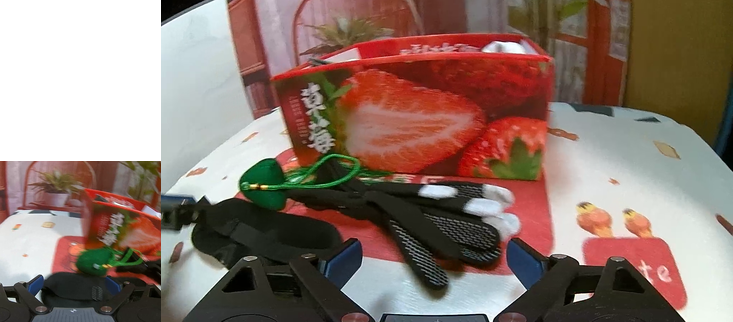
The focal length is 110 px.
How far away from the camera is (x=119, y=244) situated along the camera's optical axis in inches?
10.96

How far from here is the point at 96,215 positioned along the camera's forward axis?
0.232 m

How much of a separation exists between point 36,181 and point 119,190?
48.7 centimetres

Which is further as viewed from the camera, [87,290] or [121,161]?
[121,161]

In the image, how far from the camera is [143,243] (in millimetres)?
279

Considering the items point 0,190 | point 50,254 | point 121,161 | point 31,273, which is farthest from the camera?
point 0,190

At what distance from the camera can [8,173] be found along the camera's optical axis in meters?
0.472

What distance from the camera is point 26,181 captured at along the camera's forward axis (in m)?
0.525

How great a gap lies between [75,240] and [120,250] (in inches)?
5.16

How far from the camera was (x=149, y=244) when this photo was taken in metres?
0.282

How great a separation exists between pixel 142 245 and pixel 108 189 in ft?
1.408

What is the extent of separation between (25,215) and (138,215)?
42.8 cm

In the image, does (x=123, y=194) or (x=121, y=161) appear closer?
(x=121, y=161)

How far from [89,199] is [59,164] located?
0.414 meters

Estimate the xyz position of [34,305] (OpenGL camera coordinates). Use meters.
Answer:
(-0.029, -0.040, -0.057)

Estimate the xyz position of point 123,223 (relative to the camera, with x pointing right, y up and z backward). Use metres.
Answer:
(0.103, 0.044, -0.243)

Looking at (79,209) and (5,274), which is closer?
(5,274)

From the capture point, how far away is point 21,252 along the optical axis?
0.797ft

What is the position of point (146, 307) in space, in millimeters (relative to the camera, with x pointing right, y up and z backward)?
(43, -41, -51)

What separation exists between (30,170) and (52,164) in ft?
0.441

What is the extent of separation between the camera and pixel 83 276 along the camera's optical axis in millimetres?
199

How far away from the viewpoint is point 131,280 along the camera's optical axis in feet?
0.672

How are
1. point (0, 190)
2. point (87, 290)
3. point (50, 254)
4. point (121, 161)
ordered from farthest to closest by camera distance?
point (0, 190)
point (121, 161)
point (50, 254)
point (87, 290)
